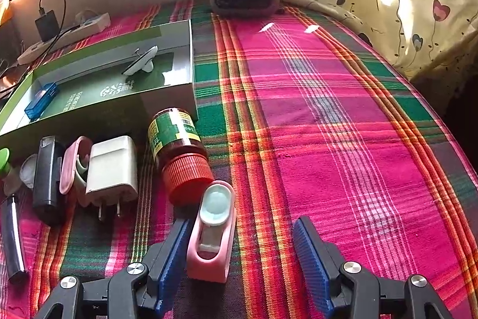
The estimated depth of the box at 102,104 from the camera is 15 cm.
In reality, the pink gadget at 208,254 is 2 cm wide.
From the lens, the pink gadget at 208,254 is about 10 cm away.
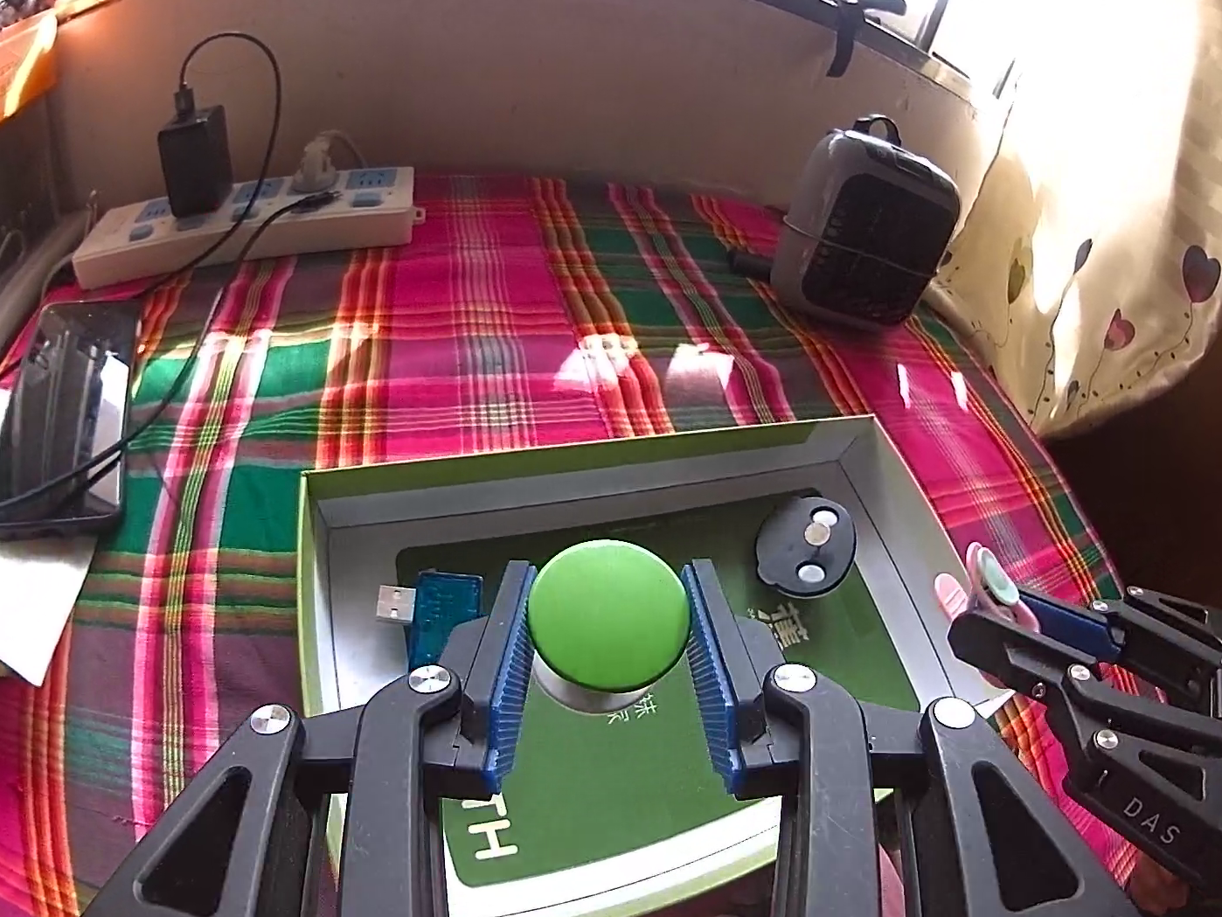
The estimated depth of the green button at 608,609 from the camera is 10 cm.
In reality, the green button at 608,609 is 3 cm wide.
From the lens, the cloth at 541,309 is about 29 cm away.
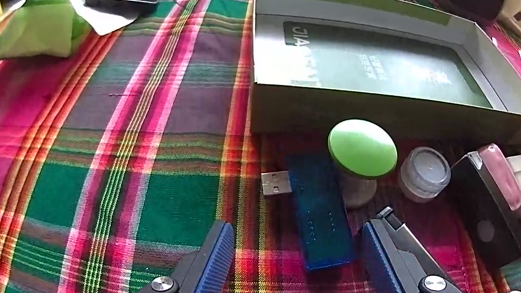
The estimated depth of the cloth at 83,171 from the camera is 13 cm.
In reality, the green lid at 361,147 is 3 cm wide.
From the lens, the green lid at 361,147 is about 13 cm away.
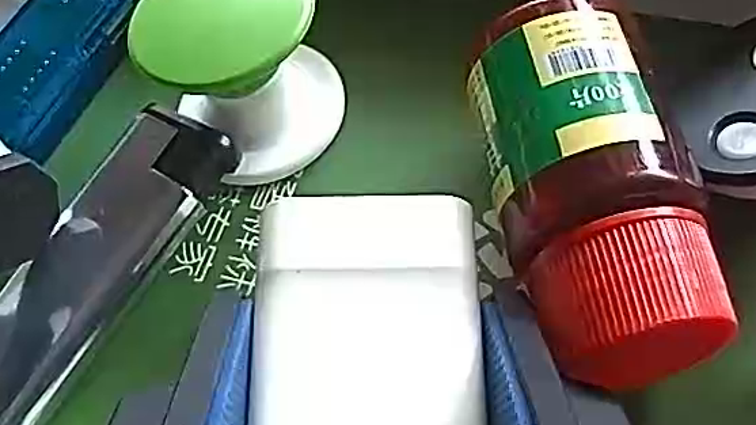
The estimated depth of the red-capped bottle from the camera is 11 cm.
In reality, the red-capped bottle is 3 cm wide.
